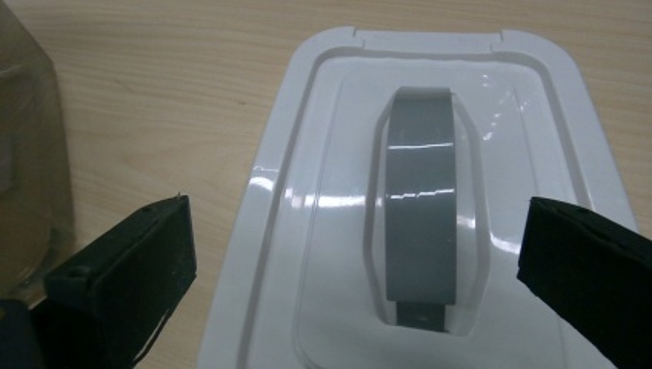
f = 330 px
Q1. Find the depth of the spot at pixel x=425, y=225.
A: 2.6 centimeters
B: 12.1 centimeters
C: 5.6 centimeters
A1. B

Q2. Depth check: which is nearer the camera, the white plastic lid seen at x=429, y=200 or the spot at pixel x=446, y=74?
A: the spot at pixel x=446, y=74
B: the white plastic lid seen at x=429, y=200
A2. B

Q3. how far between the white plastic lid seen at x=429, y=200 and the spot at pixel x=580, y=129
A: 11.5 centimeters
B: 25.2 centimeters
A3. A

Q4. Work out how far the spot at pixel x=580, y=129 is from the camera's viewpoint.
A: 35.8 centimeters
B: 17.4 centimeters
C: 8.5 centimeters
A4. B

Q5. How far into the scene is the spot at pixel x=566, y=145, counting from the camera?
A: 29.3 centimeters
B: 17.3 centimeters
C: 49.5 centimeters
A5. B

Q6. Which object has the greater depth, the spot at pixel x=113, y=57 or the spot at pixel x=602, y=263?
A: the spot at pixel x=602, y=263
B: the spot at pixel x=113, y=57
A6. B

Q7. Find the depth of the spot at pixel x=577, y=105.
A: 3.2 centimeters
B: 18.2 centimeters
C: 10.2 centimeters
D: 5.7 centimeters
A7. B

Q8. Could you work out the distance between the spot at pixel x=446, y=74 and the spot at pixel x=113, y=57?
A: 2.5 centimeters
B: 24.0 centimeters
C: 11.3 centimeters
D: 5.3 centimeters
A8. B

